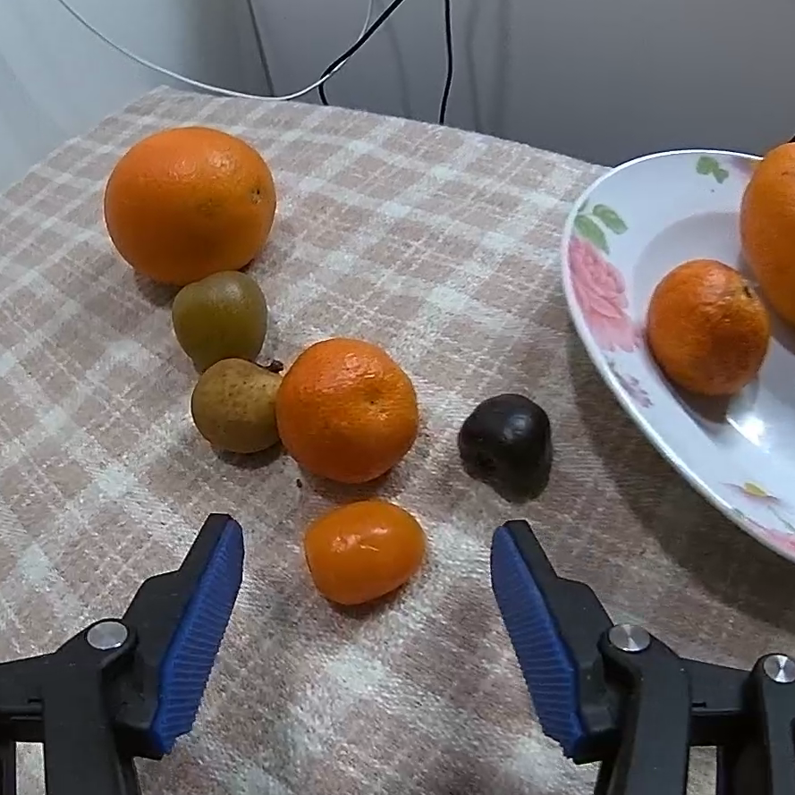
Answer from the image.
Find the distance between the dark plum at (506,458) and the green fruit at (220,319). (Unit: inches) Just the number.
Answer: 3.8
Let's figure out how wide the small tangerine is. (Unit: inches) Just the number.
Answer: 1.1
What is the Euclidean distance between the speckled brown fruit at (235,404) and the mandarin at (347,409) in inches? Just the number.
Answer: 1.4
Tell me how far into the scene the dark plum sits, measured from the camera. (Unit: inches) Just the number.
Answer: 5.2
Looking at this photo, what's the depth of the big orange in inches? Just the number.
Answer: 7.0
